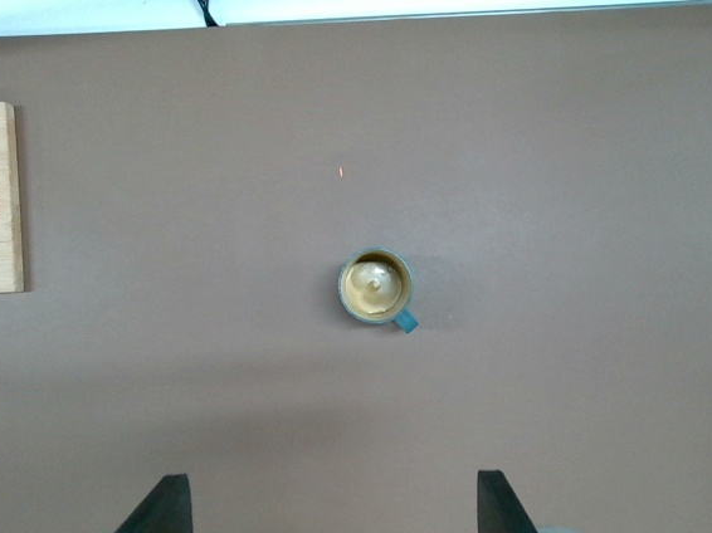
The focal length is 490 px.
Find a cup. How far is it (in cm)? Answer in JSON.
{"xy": [376, 289], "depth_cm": 62.5}
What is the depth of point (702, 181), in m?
0.62
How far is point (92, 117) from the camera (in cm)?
62.1
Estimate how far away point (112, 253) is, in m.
0.62
